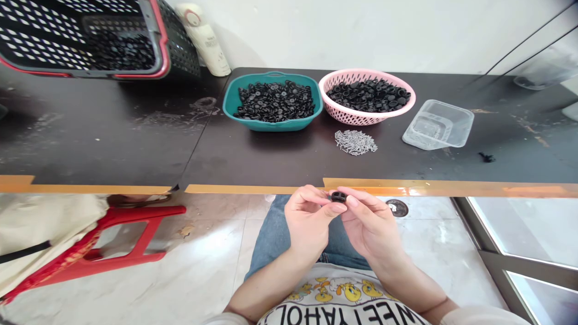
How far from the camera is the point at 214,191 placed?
1.008ft

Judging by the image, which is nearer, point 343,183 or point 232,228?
point 343,183

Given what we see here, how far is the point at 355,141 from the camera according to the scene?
0.350 m

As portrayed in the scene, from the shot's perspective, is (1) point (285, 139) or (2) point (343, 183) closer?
(2) point (343, 183)

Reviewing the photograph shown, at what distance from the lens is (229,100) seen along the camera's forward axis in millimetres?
339

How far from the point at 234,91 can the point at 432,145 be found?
0.526m

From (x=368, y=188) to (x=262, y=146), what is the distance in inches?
10.72

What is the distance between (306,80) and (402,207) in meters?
1.230

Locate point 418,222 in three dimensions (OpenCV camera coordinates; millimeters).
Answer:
(935, 571, 972)

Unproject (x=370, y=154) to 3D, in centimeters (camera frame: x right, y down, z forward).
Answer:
(20.2, -2.7, 34.1)

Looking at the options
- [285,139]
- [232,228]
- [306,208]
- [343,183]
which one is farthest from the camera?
[232,228]

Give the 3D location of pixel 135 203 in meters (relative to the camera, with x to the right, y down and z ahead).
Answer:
(-0.880, 0.318, 0.919)

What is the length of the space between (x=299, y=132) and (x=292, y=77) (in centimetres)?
18.9

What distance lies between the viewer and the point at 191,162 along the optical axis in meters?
0.347

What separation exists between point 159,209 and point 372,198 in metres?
1.320

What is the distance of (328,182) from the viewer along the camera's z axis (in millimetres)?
306

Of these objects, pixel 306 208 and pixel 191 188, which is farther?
pixel 191 188

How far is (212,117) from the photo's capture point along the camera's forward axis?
0.418m

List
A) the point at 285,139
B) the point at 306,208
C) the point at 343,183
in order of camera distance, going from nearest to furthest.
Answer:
the point at 306,208 < the point at 343,183 < the point at 285,139

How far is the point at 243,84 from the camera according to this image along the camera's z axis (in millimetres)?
377

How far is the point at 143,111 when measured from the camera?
1.443 ft

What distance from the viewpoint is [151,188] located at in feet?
1.053

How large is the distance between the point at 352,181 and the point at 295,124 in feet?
0.676
